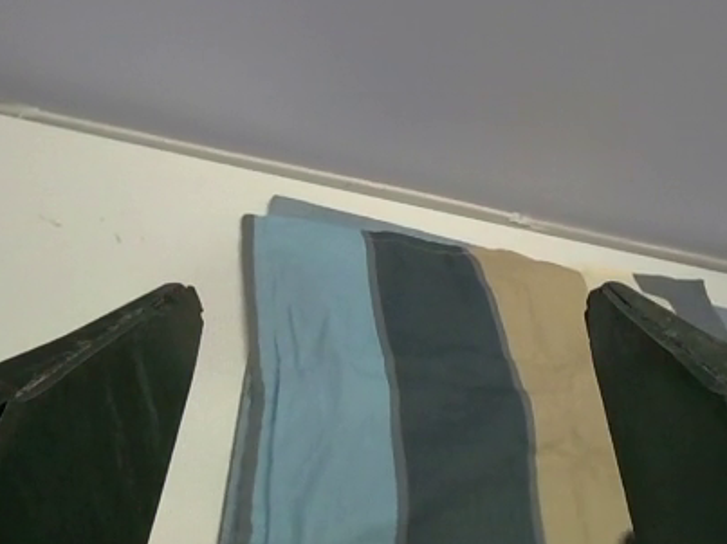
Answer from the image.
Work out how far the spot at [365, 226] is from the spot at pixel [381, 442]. roughly 25.7 centimetres
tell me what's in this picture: a striped piece of fabric lies on a white surface between two dark gripper fingers, with a plain greyish area behind it.
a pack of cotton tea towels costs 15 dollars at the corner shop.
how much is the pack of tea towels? the pack costs 15 dollars.
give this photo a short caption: striped cloth between gripper fingers
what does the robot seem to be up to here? probably handling or folding cloth
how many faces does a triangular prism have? five faces
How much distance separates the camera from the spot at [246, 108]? roughly 73.2 centimetres
